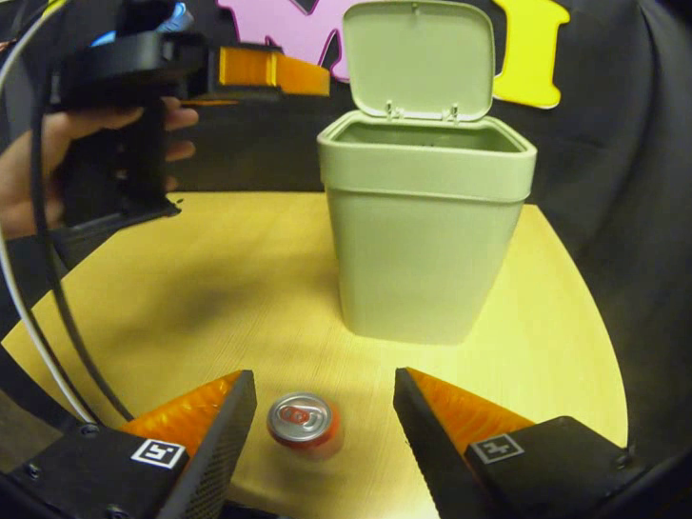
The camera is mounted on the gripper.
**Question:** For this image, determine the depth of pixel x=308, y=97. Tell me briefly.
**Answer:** The depth of pixel x=308, y=97 is 0.524 m.

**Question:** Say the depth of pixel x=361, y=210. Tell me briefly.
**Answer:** The z-distance from the camera to pixel x=361, y=210 is 0.258 m.

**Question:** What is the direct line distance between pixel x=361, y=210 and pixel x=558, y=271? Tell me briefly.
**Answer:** The estimated distance from pixel x=558, y=271 to pixel x=361, y=210 is 0.426 m.

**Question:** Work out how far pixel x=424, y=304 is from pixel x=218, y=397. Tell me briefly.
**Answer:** distance from pixel x=424, y=304 to pixel x=218, y=397 is roughly 0.245 m

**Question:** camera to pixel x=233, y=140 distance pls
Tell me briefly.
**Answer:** The picture puts pixel x=233, y=140 at a depth of 0.636 m.

